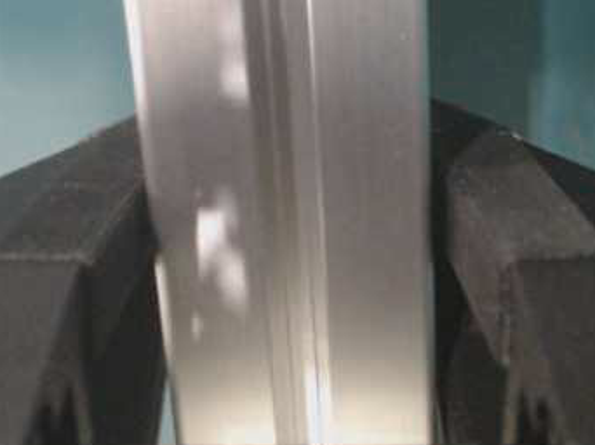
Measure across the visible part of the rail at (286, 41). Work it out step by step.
Actual size ~ 2.9 cm
Edges: (129, 47), (425, 37)
Size in the image = sqrt((425 - 129)**2 + (47 - 37)**2) = 296 px
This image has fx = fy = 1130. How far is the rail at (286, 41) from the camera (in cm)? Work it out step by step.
Depth = focal length * actual size / size in the image = 1130 * 2.9 / 296 = 11.1 cm
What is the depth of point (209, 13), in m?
0.109
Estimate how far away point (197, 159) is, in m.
0.114
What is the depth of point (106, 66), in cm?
17.4
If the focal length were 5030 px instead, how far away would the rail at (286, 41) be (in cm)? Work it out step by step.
Depth = focal length * actual size / size in the image = 5030 * 2.9 / 296 = 49.3 cm
